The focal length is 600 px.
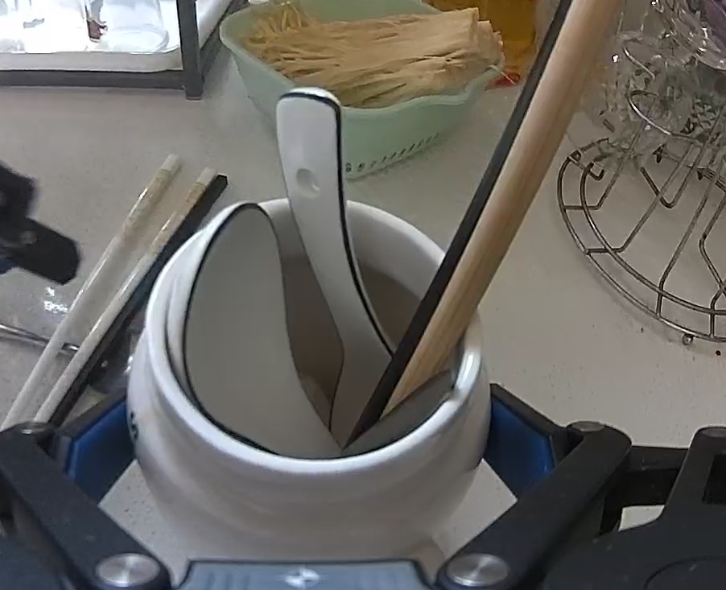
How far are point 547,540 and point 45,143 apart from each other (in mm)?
366

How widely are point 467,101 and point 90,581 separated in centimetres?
29.7

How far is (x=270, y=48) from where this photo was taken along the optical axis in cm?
31.8

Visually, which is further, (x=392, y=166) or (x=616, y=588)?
(x=392, y=166)

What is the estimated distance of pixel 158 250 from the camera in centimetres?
28.2

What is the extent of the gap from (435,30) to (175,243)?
0.172 meters

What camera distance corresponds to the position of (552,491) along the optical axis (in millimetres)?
76

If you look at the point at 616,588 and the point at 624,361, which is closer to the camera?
the point at 616,588

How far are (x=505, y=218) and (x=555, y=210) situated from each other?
260mm

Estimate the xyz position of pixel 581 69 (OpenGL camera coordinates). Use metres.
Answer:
(0.034, 0.034, -0.082)

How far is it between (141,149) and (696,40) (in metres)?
0.324

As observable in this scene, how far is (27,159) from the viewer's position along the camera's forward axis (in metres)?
0.317

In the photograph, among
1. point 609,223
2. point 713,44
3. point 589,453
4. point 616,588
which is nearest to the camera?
point 616,588

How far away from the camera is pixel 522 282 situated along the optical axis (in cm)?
29.8

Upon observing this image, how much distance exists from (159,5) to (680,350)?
1.359 feet

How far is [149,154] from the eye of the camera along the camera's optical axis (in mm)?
330

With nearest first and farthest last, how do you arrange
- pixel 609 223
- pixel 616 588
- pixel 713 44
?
pixel 616 588
pixel 713 44
pixel 609 223

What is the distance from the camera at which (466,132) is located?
1.226ft

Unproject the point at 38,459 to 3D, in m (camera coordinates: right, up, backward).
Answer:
(-0.046, -0.024, -0.073)

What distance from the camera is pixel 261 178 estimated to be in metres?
0.326

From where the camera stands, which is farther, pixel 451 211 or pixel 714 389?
pixel 451 211

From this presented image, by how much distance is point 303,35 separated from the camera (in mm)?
323

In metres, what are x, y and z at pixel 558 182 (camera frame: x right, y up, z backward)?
(0.121, 0.067, -0.347)
